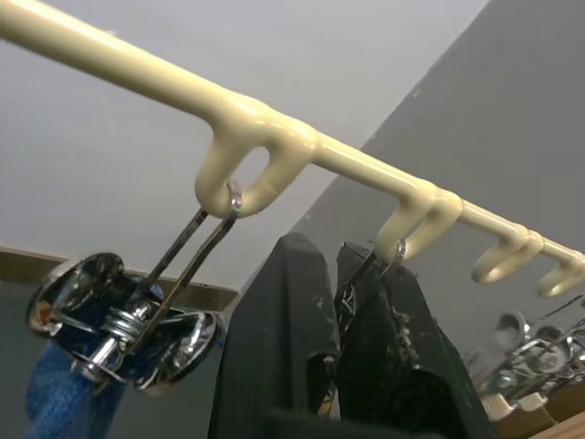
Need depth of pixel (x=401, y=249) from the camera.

Approx. 8.9 cm

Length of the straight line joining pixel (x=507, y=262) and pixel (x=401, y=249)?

Approx. 4.8 cm

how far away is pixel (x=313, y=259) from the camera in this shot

Approx. 8.0 cm

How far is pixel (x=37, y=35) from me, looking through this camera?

Approx. 6.1 cm

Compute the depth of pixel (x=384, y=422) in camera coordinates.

Approx. 6.4 cm

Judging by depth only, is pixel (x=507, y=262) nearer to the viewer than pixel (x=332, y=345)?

No

